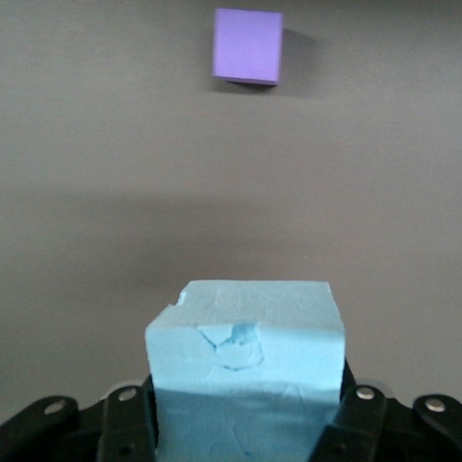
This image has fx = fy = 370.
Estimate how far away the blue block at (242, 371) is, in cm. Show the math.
True span ≈ 5.9 cm
Edge pixels: (151, 371), (342, 371)
Apparent span = 342 - 151 = 191 px
Depth = focal length × true span / apparent span = 370 × 5.9 / 191 = 11.4 cm
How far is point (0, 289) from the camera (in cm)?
51.0
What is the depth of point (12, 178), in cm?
46.2
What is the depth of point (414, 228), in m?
0.458
